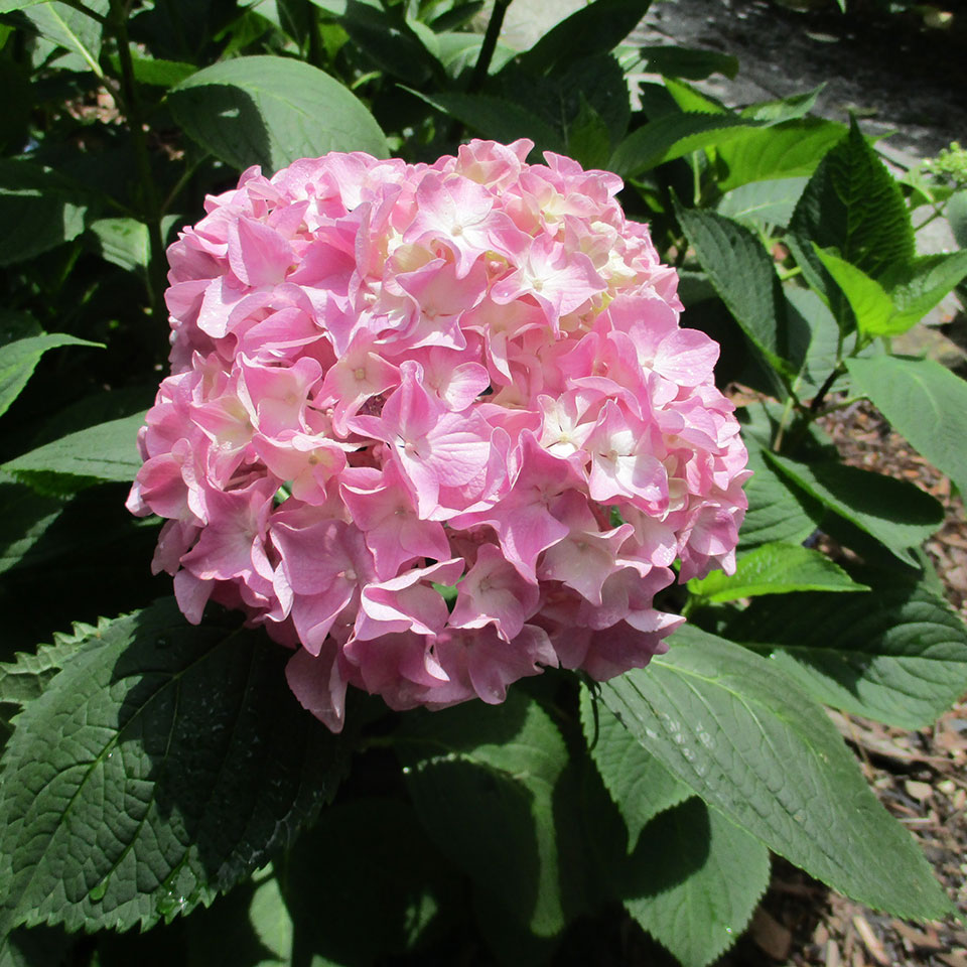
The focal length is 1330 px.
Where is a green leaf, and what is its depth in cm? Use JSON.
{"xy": [774, 769], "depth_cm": 35.8}
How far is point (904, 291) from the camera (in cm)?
46.7
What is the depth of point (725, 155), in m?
0.503
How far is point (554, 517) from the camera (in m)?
0.305
